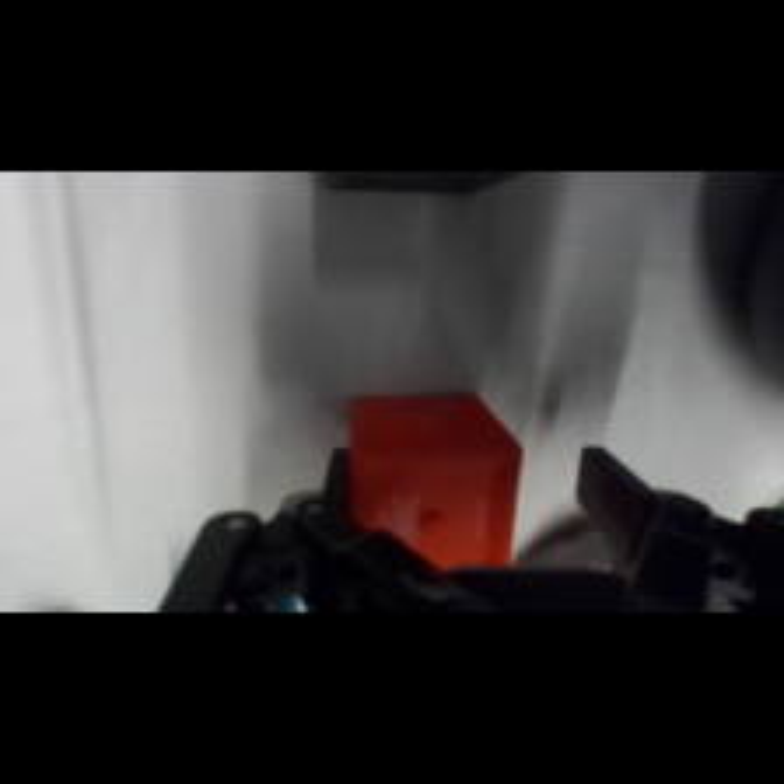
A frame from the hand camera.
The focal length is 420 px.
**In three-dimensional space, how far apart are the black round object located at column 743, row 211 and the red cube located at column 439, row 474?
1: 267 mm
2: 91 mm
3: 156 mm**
3

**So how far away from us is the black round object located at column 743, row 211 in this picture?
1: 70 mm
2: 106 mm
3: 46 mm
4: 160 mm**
4

